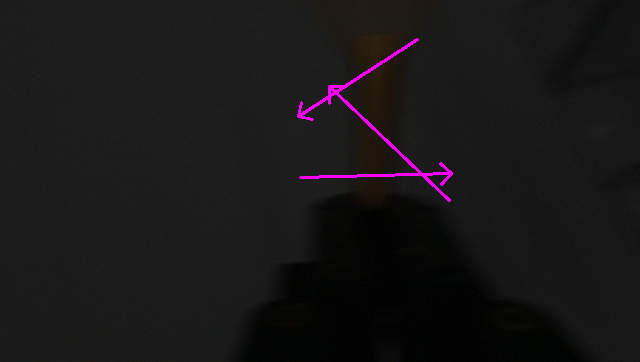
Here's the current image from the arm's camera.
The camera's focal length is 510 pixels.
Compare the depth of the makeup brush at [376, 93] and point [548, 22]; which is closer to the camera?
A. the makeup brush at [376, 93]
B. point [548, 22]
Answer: A
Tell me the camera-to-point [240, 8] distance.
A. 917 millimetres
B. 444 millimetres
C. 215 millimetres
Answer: C
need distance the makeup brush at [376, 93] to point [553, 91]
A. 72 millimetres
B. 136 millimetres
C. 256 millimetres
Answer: B
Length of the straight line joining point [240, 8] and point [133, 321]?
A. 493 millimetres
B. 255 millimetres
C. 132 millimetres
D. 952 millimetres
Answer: C
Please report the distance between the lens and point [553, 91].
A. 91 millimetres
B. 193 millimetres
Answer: B
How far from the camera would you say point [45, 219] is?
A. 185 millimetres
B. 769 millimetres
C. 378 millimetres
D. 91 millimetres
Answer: A
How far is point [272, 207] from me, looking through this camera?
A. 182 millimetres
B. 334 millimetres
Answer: A
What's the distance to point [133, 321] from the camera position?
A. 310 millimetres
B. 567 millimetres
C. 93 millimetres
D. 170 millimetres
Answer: D
